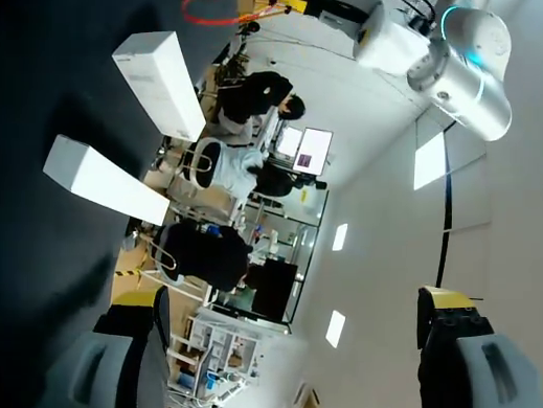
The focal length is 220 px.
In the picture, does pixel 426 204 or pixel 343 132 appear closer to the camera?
pixel 426 204

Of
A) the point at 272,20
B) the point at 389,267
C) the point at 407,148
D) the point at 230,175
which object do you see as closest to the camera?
the point at 230,175

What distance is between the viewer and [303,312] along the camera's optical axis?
17.647 ft

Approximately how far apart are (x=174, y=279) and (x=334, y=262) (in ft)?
12.769

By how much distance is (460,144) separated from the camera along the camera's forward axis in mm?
1538

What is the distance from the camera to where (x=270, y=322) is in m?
5.443

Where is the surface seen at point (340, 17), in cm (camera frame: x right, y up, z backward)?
(8.0, 23.7, -19.4)

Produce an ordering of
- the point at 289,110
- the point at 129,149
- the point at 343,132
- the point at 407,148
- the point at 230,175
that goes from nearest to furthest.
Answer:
the point at 129,149, the point at 230,175, the point at 289,110, the point at 407,148, the point at 343,132

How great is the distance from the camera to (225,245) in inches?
59.98

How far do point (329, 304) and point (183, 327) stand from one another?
2.879 m

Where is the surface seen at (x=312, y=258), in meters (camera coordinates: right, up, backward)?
(1.089, -1.501, -5.809)

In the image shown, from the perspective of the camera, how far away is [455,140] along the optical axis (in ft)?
5.341

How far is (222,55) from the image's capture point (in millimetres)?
1469

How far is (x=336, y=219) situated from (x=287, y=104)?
444.6 cm

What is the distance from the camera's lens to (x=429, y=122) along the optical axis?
7.195 ft

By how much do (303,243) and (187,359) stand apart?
4363 mm

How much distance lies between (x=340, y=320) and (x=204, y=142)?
3336 mm

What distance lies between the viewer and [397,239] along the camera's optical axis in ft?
8.032

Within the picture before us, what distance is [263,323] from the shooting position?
17.727 feet

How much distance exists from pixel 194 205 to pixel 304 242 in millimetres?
4324

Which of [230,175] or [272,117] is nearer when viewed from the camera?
[230,175]

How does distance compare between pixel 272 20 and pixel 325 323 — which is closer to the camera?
pixel 272 20

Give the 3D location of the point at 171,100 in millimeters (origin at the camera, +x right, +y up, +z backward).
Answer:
(-189, 185, -345)
